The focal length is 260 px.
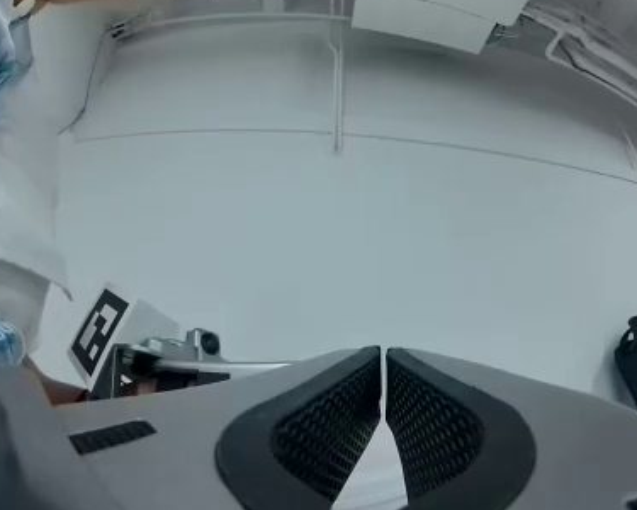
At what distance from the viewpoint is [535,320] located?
900 mm

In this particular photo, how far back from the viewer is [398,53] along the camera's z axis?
1.417 metres

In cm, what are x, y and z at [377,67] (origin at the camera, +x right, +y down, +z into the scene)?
(33.0, -120.7, 136.9)

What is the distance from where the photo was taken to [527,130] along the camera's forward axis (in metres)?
1.217

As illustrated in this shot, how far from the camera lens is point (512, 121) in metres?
1.238

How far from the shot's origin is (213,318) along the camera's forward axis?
37.35 inches

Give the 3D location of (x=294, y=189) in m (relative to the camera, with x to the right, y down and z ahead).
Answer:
(-0.107, -0.276, 1.094)

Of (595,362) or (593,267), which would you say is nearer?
(595,362)

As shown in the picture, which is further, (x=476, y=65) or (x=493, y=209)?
(x=476, y=65)

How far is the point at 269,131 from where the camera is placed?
1.187 metres

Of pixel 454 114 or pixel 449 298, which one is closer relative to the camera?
pixel 449 298

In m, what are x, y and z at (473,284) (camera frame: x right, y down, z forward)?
(0.641, 0.141, 0.958)

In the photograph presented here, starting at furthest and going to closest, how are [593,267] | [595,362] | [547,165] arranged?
[547,165] → [593,267] → [595,362]

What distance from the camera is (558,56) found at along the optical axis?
0.953m

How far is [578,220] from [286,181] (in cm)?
167.3

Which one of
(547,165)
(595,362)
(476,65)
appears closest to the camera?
(595,362)

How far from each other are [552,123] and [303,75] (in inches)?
71.54

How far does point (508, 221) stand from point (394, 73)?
3.821 feet

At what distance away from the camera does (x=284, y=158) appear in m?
1.141

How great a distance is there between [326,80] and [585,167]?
1881 mm

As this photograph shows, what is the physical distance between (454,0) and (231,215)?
5.501ft

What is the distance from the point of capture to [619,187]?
106.7 cm

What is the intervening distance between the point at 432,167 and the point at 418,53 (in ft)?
3.520
